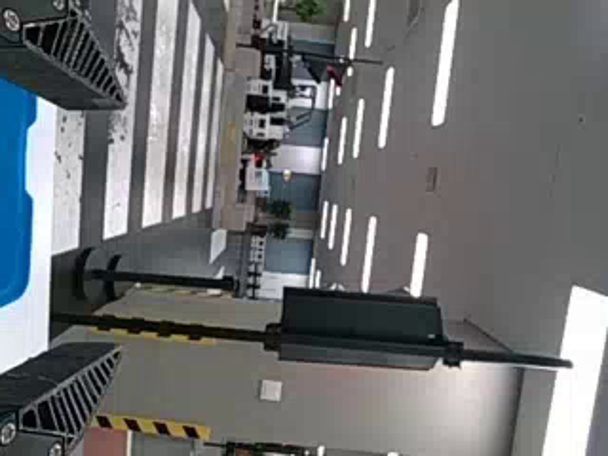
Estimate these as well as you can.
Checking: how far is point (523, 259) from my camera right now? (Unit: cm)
Around 277.1 centimetres.
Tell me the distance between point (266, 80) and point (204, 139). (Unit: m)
Around 4.353 metres.
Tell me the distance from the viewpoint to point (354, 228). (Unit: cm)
Around 808.6 centimetres.
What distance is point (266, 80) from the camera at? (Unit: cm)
Around 915.6 centimetres.
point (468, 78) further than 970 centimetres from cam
No.
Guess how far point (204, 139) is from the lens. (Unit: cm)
Around 539.0 centimetres.
